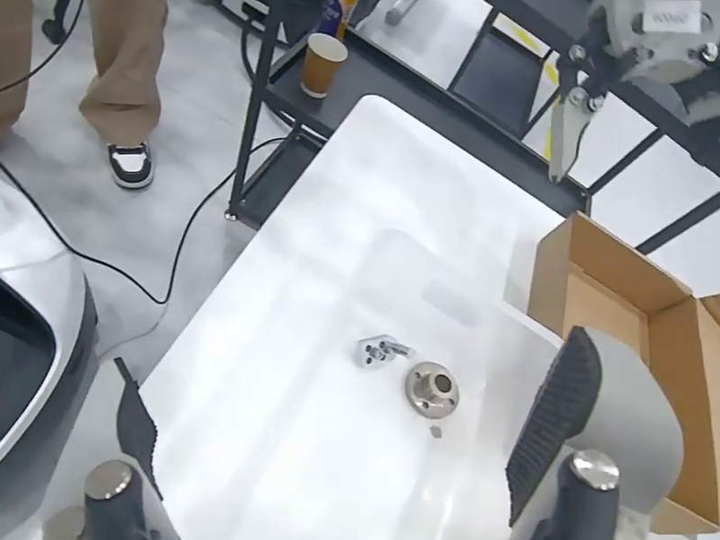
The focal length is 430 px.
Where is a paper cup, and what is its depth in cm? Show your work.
Position in the image: (324, 56)
Opposite edges: (304, 93), (332, 36)
Size in the image = sqrt((332 - 304)^2 + (93 - 36)^2) = 64 px
Real size: about 10.9 cm
Distance from the camera = focal length * real size / size in the image = 430 * 10.9 / 64 = 73.2 cm
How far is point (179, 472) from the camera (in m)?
0.299
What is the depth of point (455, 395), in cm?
40.6
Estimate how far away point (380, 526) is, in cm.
33.6
